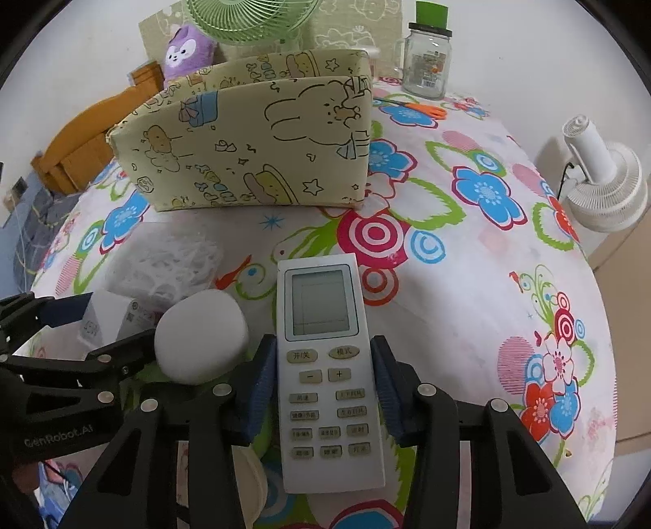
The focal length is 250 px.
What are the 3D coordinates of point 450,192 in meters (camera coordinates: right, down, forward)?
(0.109, -0.075, 0.188)

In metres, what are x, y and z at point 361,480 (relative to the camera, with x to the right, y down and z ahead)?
(0.016, 0.087, 0.081)

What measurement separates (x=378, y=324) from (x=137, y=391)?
154 millimetres

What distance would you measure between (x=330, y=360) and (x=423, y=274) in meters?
0.08

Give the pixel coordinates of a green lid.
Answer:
(432, 15)

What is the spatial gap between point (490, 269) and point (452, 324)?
0.183 feet

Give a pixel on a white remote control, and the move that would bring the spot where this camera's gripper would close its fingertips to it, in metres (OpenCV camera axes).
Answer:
(325, 366), offset (0.000, 0.003, -0.021)

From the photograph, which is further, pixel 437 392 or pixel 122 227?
pixel 122 227

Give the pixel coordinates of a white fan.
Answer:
(601, 183)

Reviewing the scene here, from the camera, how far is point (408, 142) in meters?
0.23

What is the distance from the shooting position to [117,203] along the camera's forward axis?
0.23m

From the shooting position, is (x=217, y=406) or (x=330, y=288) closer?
(x=217, y=406)

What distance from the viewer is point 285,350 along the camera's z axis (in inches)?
4.44

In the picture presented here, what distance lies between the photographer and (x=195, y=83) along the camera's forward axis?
0.19 metres

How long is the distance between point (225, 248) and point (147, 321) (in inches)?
3.01

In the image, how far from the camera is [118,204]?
0.738ft

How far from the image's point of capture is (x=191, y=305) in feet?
0.39

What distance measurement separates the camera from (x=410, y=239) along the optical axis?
16.4 cm

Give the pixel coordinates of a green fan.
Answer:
[244,20]

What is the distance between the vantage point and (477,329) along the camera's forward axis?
12.8 cm

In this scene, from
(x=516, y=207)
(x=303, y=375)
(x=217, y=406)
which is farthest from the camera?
(x=516, y=207)
